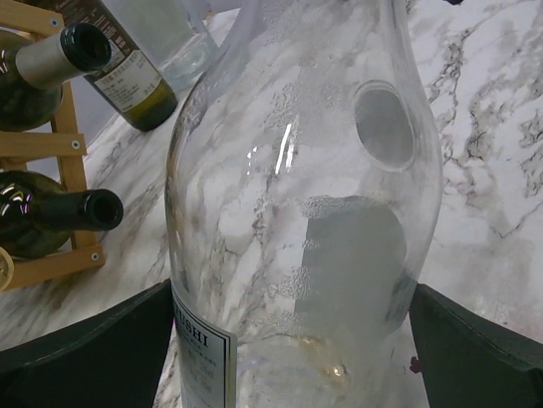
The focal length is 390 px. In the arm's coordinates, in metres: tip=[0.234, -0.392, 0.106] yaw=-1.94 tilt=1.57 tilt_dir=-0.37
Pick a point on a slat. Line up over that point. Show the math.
Slat: pixel (37, 22)
Where the gripper would land: (364, 376)
Gap right in the picture ~ -0.205 m
Gap up in the picture ~ 0.274 m
Picture right, in the arm's axes = (cos(yaw), sin(yaw)) = (cos(-1.94), sin(-1.94)) = (-0.361, -0.933)
Picture up, in the arm's axes = (-sin(yaw), cos(yaw)) = (0.933, -0.361)
Move = gap right * picture right + gap up * picture up = -0.205 * (-0.361, -0.933) + 0.274 * (0.933, -0.361) = (0.330, 0.092) m
New position = tip + move = (0.234, -0.392) + (0.330, 0.092) = (0.564, -0.300) m
Length of the move = sqrt(0.330**2 + 0.092**2) = 0.343 m
Lined up to begin with (within 0.02 m)? 0.343 >= 0.02, so no
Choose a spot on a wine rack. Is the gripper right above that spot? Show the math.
Wine rack: pixel (10, 150)
Where the gripper would land: (364, 376)
Gap right in the picture ~ -0.238 m
Gap up in the picture ~ 0.176 m
Picture right, in the arm's axes = (cos(yaw), sin(yaw)) = (cos(-1.94), sin(-1.94)) = (-0.361, -0.933)
Picture up, in the arm's axes = (-sin(yaw), cos(yaw)) = (0.933, -0.361)
Move = gap right * picture right + gap up * picture up = -0.238 * (-0.361, -0.933) + 0.176 * (0.933, -0.361) = (0.250, 0.159) m
New position = tip + move = (0.234, -0.392) + (0.250, 0.159) = (0.484, -0.233) m
Length of the move = sqrt(0.250**2 + 0.159**2) = 0.296 m
Lined up (within 0.02 m)? 0.296 >= 0.02, so no
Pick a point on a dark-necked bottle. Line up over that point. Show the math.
Dark-necked bottle: pixel (34, 214)
Where the gripper would land: (364, 376)
Gap right in the picture ~ -0.222 m
Gap up in the picture ~ 0.127 m
Picture right, in the arm's axes = (cos(yaw), sin(yaw)) = (cos(-1.94), sin(-1.94)) = (-0.361, -0.933)
Picture up, in the arm's axes = (-sin(yaw), cos(yaw)) = (0.933, -0.361)
Move = gap right * picture right + gap up * picture up = -0.222 * (-0.361, -0.933) + 0.127 * (0.933, -0.361) = (0.199, 0.161) m
New position = tip + move = (0.234, -0.392) + (0.199, 0.161) = (0.433, -0.231) m
Length of the move = sqrt(0.199**2 + 0.161**2) = 0.256 m
Lined up to begin with (within 0.02 m)? 0.256 >= 0.02, so no
